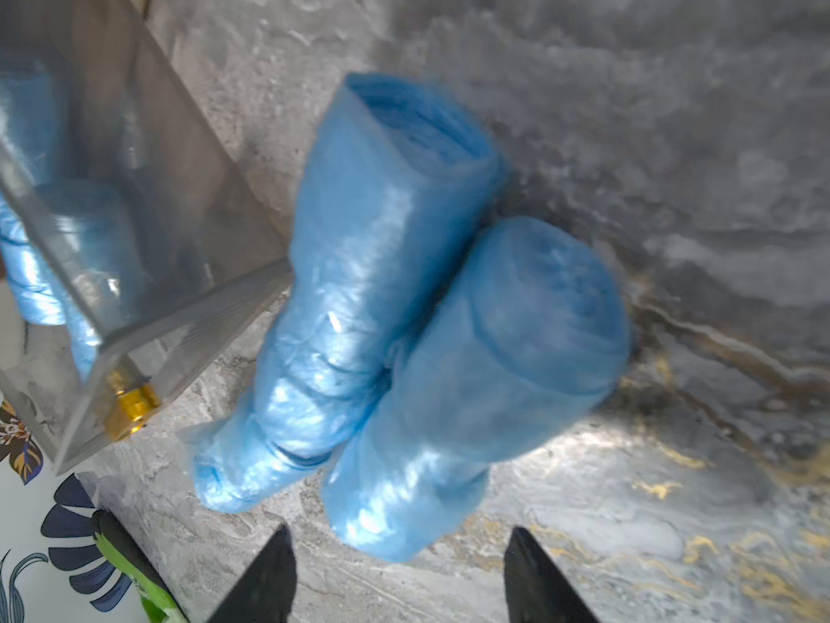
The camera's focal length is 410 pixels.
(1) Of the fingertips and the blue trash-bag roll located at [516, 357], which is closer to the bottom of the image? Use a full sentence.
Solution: The fingertips are nearer the bottom of the image than the blue trash-bag roll located at [516, 357].
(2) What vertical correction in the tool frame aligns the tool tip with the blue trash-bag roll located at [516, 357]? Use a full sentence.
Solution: In the gripper frame, the vertical correction needed to align with the blue trash-bag roll located at [516, 357] is 2.0 inches up.
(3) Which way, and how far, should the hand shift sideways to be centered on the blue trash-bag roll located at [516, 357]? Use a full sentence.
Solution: The off-center distance of the blue trash-bag roll located at [516, 357] from the gripper centerline is 0.8 inches right.
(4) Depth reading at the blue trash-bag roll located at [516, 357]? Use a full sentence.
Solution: The range from the camera to the blue trash-bag roll located at [516, 357] is 2.8 inches.
